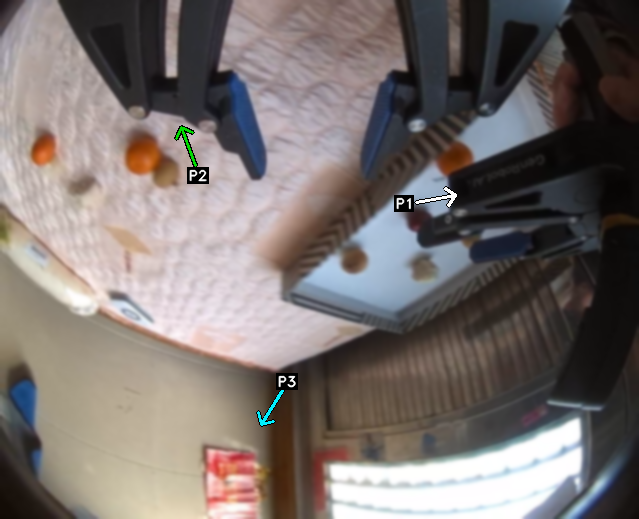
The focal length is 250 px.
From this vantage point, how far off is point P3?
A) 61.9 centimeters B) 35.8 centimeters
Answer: A)
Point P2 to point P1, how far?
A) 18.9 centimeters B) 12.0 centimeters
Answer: A)
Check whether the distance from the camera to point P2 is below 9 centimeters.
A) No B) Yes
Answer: A)
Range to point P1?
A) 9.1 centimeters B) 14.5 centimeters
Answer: A)
